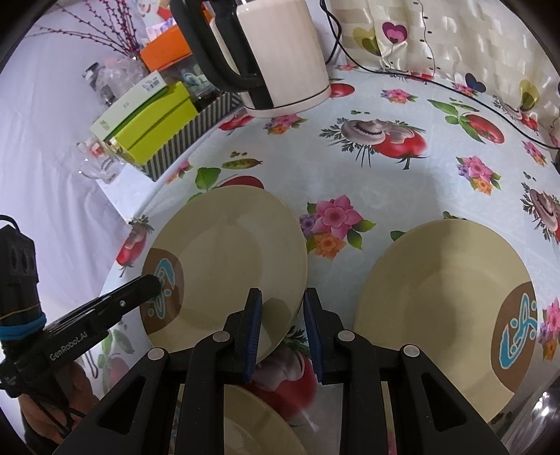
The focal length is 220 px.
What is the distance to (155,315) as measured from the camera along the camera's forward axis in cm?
14.1

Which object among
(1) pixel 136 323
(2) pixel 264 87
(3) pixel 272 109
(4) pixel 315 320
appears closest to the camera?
(4) pixel 315 320

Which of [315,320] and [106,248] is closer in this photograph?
[315,320]

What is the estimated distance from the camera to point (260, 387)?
119 millimetres

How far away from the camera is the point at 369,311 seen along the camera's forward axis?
11.3cm

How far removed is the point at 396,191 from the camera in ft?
0.540

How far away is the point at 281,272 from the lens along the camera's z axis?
5.07 inches

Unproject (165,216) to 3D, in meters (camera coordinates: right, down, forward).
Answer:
(-0.144, -0.015, 0.246)

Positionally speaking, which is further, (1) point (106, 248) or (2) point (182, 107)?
(1) point (106, 248)

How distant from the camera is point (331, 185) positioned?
0.618 ft

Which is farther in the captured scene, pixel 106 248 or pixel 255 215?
pixel 106 248

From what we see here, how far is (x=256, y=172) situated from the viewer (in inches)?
9.04

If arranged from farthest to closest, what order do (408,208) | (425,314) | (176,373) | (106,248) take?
(106,248)
(408,208)
(425,314)
(176,373)

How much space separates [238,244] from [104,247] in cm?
104.5

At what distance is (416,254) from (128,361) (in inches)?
11.24

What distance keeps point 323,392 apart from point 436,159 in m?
0.225

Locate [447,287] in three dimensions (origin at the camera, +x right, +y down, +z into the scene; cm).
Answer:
(11.2, 3.8, 10.8)

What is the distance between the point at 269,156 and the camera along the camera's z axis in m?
0.237

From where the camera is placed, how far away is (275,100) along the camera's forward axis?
0.860 ft

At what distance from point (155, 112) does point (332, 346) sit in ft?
1.278

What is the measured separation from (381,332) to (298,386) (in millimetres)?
64

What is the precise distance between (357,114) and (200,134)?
10.10 inches

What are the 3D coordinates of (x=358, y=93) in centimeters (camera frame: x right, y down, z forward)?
(11.9, -20.6, 27.1)
